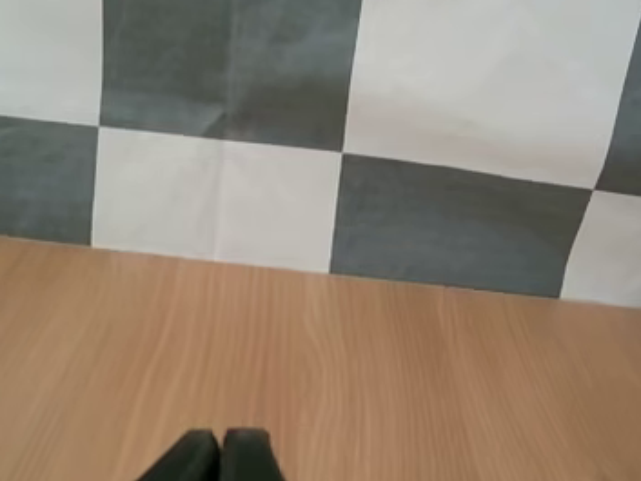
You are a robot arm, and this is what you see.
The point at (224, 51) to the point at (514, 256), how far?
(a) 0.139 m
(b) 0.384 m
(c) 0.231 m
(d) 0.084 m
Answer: (c) 0.231 m
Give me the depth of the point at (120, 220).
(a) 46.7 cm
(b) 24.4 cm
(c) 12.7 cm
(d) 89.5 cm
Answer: (a) 46.7 cm
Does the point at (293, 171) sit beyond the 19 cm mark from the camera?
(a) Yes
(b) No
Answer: (a) Yes
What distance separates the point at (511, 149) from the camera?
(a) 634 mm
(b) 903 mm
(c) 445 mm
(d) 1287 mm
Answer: (c) 445 mm
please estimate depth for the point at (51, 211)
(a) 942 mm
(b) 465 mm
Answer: (b) 465 mm
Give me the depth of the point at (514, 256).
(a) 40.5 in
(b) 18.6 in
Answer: (b) 18.6 in
